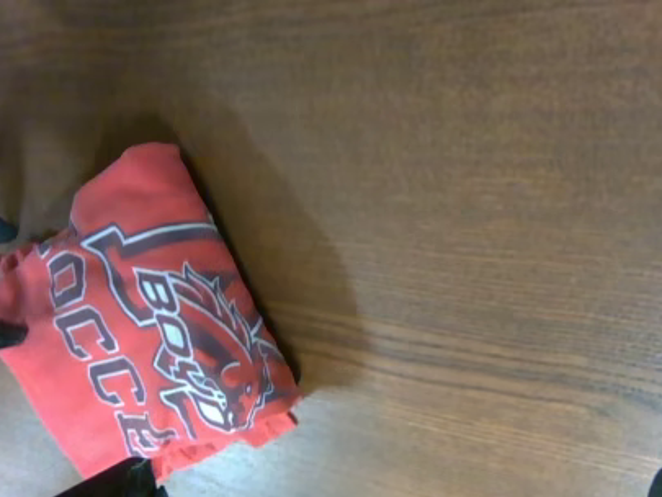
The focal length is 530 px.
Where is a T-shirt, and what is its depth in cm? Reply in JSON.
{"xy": [149, 367], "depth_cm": 28.8}
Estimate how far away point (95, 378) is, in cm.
31.7
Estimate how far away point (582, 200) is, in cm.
22.4
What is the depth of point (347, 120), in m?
0.26
